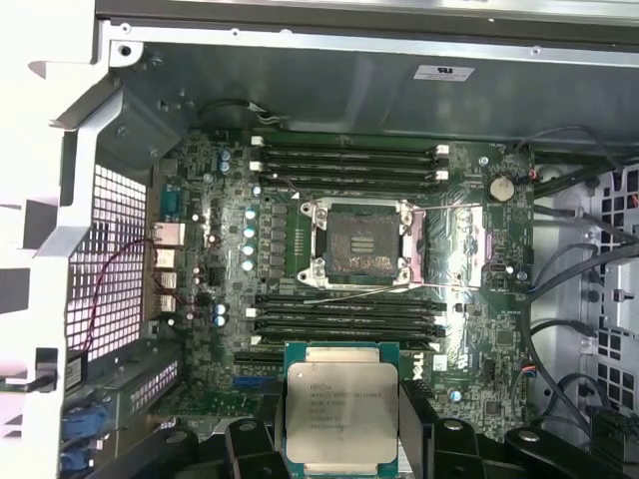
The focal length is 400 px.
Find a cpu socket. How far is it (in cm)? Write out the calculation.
Pixel: (364, 239)
Endpoints: (311, 242), (419, 247)
Size in the image = sqrt((419 - 311)^2 + (247 - 242)^2) = 108 px
Actual size: about 8.7 cm
Depth = focal length * actual size / size in the image = 400 * 8.7 / 108 = 32.2 cm
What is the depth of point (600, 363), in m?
0.330
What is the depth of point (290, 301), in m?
0.321
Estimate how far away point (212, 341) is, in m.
0.322
